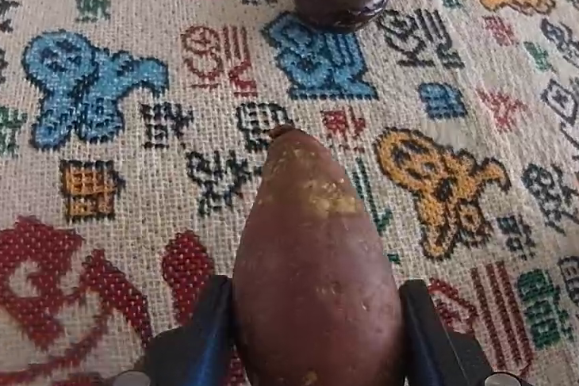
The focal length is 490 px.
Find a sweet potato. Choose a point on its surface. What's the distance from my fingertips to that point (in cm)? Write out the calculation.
Where the fingertips would meet: at (312, 293), depth ≈ 13.1 cm
Sweet potato: at (312, 283), depth ≈ 9.6 cm
Ahead = object depth - fingertip depth = 9.6 - 13.1 = -3.5 cm
Right of the fingertips ≈ 0.0 cm
Down from the fingertips ≈ -1.1 cm
Total distance = sqrt(ahead^2 + right^2 + down^2) = sqrt((-3.5)^2 + 0.0^2 + (-1.1)^2) = 3.7 cm
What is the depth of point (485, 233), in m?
0.187
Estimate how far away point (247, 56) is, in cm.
19.8
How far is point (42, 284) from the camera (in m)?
0.135
